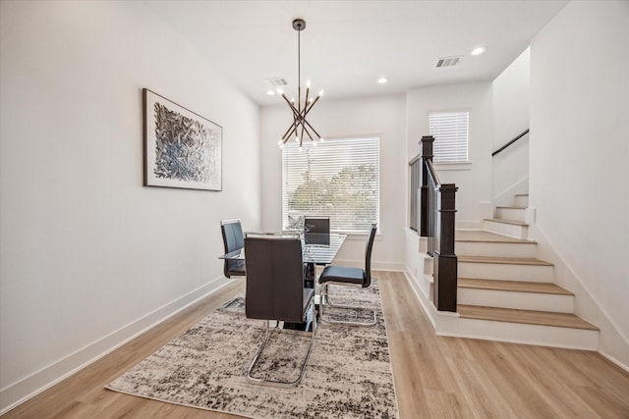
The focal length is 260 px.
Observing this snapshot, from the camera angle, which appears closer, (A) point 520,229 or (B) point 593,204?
(B) point 593,204

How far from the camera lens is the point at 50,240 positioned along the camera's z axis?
1693 mm

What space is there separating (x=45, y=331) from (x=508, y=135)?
5.89 metres

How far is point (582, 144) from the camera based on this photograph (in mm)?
2250

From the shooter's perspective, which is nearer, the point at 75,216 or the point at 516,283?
the point at 75,216

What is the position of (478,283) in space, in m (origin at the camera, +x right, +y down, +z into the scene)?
(1.65, 0.74, 2.60)

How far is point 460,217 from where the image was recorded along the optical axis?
4.05 meters

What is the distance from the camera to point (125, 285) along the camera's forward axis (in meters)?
2.21

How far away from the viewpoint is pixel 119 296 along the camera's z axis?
2158 millimetres

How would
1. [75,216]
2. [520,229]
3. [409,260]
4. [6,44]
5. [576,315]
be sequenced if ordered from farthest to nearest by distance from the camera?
1. [409,260]
2. [520,229]
3. [576,315]
4. [75,216]
5. [6,44]

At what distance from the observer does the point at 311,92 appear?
4.32 meters

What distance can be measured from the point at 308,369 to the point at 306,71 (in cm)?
354

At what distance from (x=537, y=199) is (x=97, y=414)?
4.19 m

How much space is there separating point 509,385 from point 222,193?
140 inches

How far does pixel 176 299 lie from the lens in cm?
279

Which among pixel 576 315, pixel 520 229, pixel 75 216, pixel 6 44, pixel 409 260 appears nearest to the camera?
pixel 6 44

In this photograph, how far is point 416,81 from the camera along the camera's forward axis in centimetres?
394

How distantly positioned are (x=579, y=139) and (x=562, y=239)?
0.93 meters

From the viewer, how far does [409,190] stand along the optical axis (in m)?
4.23

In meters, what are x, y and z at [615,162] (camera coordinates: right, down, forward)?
(2.24, -0.35, 1.92)

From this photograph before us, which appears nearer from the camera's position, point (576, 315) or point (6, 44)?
point (6, 44)

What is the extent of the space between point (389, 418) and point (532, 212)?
9.23ft

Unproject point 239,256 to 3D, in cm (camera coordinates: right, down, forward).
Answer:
(-70, 44, 241)
